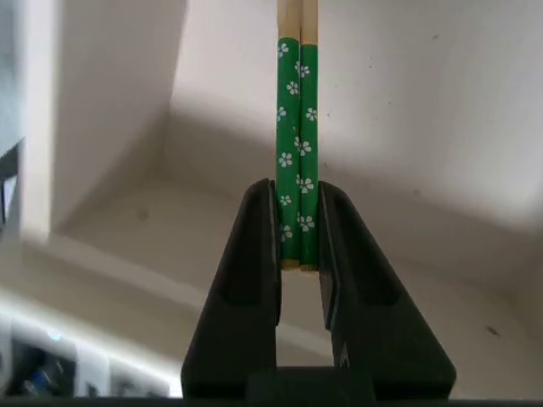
pixel x=164, y=170 z-depth (cm)	32
distance from camera to pixel x=484, y=292 (cm)	30
pixel x=88, y=271 to pixel x=35, y=166 dist (cm)	6
farther from viewpoint pixel x=49, y=59 vs pixel x=88, y=271	pixel x=88, y=271
direct distance pixel x=484, y=292–pixel x=164, y=170 (cm)	29
